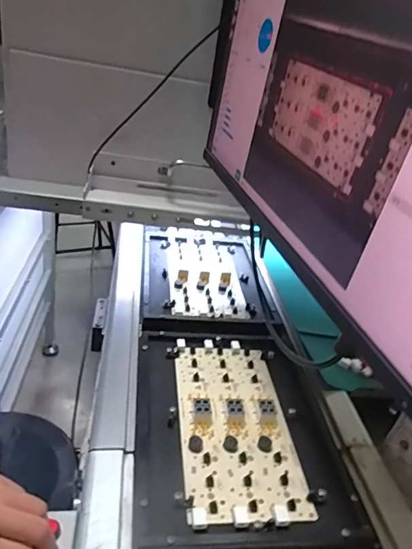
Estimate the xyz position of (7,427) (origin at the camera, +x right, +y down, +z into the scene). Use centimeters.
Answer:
(-39.3, 30.3, 84.9)

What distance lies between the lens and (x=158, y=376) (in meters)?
0.582

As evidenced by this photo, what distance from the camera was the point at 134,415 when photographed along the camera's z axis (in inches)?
20.14

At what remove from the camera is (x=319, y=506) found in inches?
17.53

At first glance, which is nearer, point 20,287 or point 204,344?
point 204,344

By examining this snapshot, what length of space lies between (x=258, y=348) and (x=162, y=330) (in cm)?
14.8

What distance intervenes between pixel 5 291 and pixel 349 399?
0.808 metres

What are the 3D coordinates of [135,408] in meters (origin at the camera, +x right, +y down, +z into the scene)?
(-0.086, 0.162, 0.522)

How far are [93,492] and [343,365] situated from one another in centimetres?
39.0

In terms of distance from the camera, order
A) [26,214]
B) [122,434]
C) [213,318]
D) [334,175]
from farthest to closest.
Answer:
[26,214] > [213,318] > [122,434] > [334,175]

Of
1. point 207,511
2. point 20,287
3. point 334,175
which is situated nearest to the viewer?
point 334,175

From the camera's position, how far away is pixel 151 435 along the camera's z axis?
495 mm

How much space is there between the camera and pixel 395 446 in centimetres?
53.4

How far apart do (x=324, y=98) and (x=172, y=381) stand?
0.388 meters

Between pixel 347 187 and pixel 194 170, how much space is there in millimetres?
438

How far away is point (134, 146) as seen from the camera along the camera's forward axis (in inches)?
28.69

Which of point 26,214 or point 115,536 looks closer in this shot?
point 115,536

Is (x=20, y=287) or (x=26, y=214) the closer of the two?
(x=20, y=287)

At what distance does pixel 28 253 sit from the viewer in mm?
1174

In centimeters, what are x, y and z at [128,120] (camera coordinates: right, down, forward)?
(-12.3, -24.6, 68.6)

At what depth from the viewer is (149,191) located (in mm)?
757

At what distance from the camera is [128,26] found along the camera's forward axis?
2.318ft

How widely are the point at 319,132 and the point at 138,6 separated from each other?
0.475m
